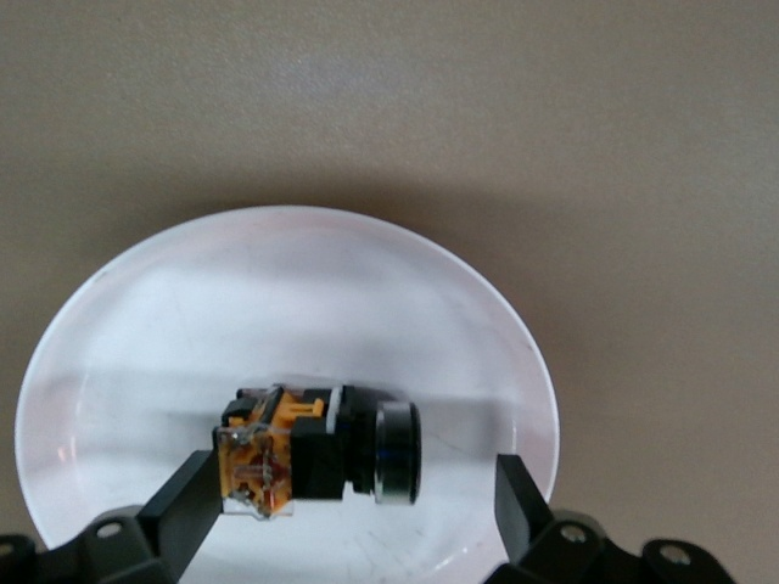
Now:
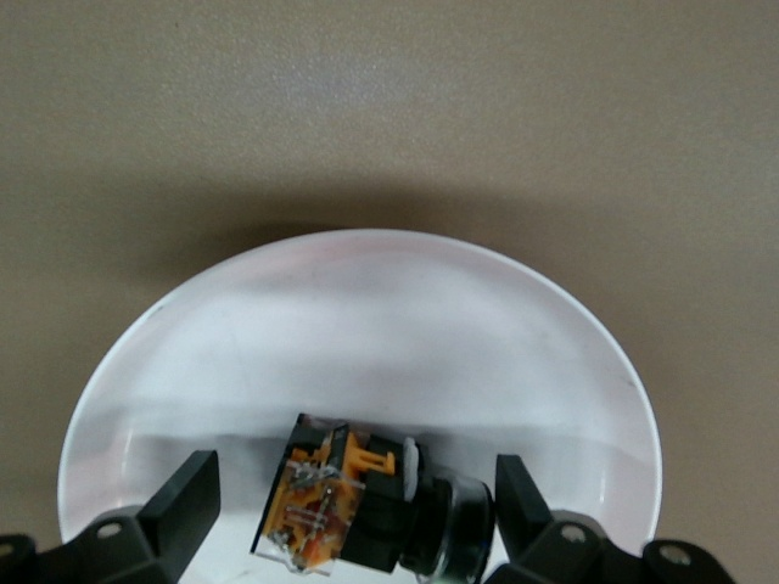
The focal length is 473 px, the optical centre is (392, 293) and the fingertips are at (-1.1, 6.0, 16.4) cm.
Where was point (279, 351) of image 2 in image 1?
[219, 317]
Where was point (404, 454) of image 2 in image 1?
[331, 396]
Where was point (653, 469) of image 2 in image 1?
[552, 424]
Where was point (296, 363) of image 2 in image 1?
[235, 328]
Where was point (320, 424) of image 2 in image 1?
[257, 392]
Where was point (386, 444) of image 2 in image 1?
[317, 393]
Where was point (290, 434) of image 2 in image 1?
[227, 405]
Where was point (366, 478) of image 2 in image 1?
[293, 424]
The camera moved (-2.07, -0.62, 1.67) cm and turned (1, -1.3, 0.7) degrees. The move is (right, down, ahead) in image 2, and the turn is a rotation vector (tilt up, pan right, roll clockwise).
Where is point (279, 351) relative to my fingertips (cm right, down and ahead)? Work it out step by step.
Same point in image 1: (219, 317)
Lens distortion: small
With the camera's turn undone = (219, 317) rotated by (-1, 1.3, -0.7) degrees = (231, 327)
Disparity in x = 231 - 279 = -48 px
Pixels from centre = 231 - 392 = -161 px
Depth = (focal length × move right - pixels from centre × move ahead) / disparity = (473 × (-2.07) - (-161) × 1.67) / (-48) = (-979.11 - (-268.87)) / (-48) = -710.24 / (-48) = 14.8 cm
Right of the camera = (x - centre x) × depth / focal length = (279 - 392) × 14.8 / 473 = -3.5 cm
Down from the camera = (y - centre y) × depth / focal length = (351 - 293) × 14.8 / 473 = 1.8 cm
Offset = (right, down, depth) - fingertips = (-3.5, 1.8, 14.8) - (-1.1, 6.0, 16.4) = (-2.4, -4.2, -1.6) cm
Would the fingertips close on that exact spot? no
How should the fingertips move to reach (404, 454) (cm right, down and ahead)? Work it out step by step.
Same point in image 1: (331, 396)
Lens distortion: small
With the camera's turn undone = (331, 396) rotated by (-1, 1.3, -0.7) degrees = (343, 405)
Disparity in x = 343 - 404 = -61 px
Pixels from centre = 343 - 392 = -49 px
Depth = (focal length × move right - pixels from centre × move ahead) / disparity = (473 × (-2.07) - (-49) × 1.67) / (-61) = (-979.11 - (-81.83)) / (-61) = -897.28 / (-61) = 14.7 cm
Right of the camera = (x - centre x) × depth / focal length = (404 - 392) × 14.7 / 473 = 0.4 cm
Down from the camera = (y - centre y) × depth / focal length = (454 - 293) × 14.7 / 473 = 5.0 cm
Offset = (right, down, depth) - fingertips = (0.4, 5.0, 14.7) - (-1.1, 6.0, 16.4) = (1.5, -1.0, -1.7) cm
Would the fingertips close on that exact spot? maybe
